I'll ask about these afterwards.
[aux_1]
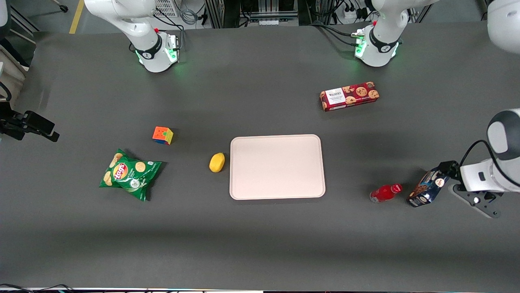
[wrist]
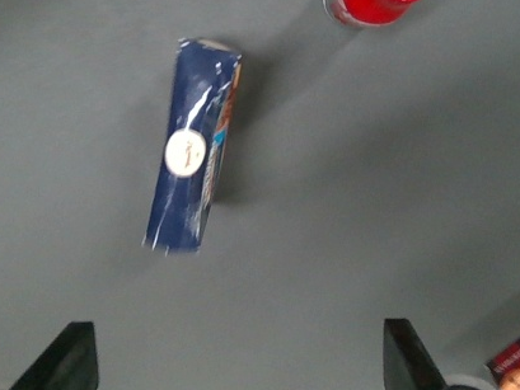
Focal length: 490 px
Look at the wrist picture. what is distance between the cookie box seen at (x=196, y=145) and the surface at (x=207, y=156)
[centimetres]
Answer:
1.2cm
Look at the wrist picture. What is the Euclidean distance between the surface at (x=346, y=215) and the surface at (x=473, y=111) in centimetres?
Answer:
13.4cm
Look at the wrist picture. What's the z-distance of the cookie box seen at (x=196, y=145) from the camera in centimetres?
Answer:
29.6cm
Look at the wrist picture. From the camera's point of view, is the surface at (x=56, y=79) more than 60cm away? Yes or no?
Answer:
no
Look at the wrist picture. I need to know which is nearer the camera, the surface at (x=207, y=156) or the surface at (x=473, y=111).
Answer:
the surface at (x=207, y=156)
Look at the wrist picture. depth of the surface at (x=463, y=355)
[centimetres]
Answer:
45.4cm
